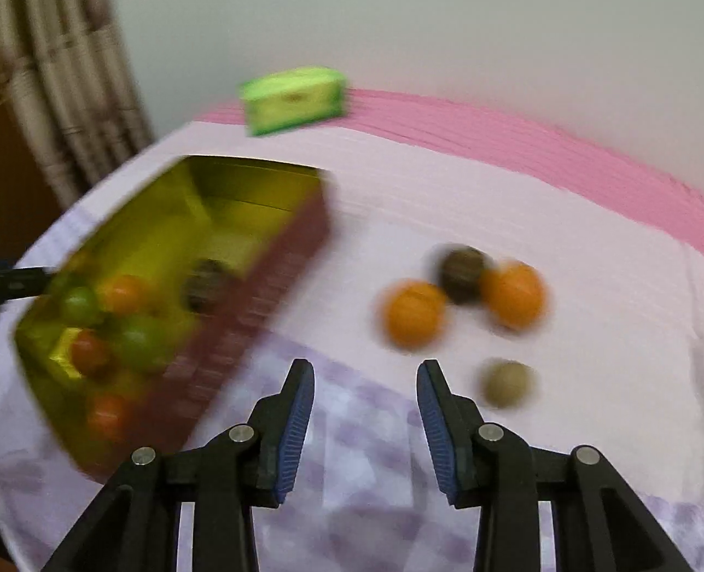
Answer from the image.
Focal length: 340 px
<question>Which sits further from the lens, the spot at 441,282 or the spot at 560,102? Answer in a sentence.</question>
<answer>In this photo, of the spot at 560,102 and the spot at 441,282, the more distant one is the spot at 560,102.</answer>
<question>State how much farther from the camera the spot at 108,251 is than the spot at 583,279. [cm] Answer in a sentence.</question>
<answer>The difference in camera distance, the spot at 108,251 minus the spot at 583,279, is 3.9 cm.</answer>
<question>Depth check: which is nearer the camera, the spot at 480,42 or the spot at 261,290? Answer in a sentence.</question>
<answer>Looking at the spot at 480,42 and the spot at 261,290, the camera sits closer to the spot at 261,290.</answer>
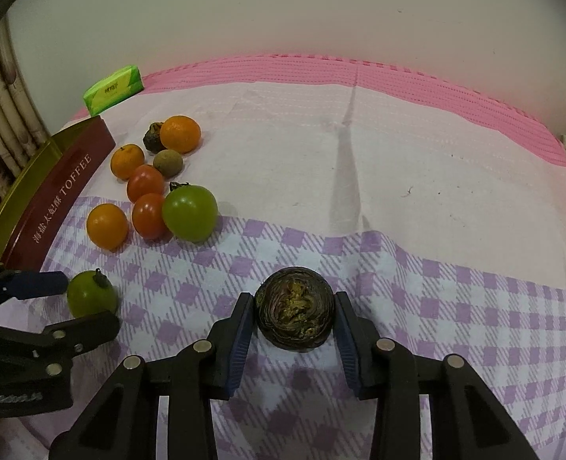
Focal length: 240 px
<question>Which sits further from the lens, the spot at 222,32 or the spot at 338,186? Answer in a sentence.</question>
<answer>In this photo, of the spot at 338,186 and the spot at 222,32, the more distant one is the spot at 222,32.</answer>
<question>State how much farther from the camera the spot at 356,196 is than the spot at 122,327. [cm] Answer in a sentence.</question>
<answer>The difference in camera distance, the spot at 356,196 minus the spot at 122,327, is 4.0 cm.</answer>
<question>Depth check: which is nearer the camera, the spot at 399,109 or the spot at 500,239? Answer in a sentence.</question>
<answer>Looking at the spot at 399,109 and the spot at 500,239, the camera sits closer to the spot at 500,239.</answer>
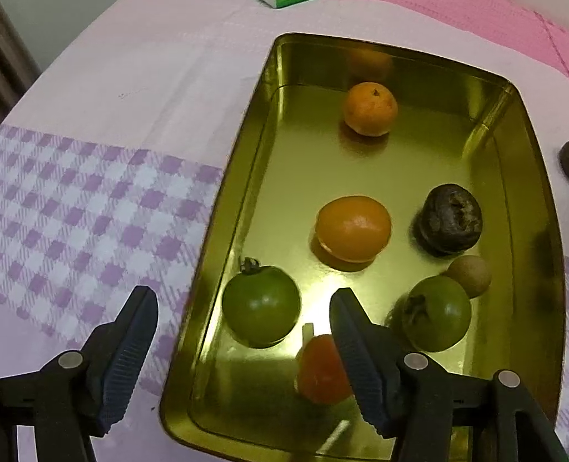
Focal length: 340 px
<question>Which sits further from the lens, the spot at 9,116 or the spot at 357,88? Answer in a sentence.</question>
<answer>In this photo, of the spot at 357,88 and the spot at 9,116, the more distant one is the spot at 9,116.</answer>
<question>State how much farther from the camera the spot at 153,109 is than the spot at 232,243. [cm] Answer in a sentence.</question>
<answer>The difference in camera distance, the spot at 153,109 minus the spot at 232,243, is 4.9 cm.</answer>
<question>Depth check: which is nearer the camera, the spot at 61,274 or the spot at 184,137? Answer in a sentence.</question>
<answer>Looking at the spot at 61,274 and the spot at 184,137, the camera sits closer to the spot at 61,274.</answer>
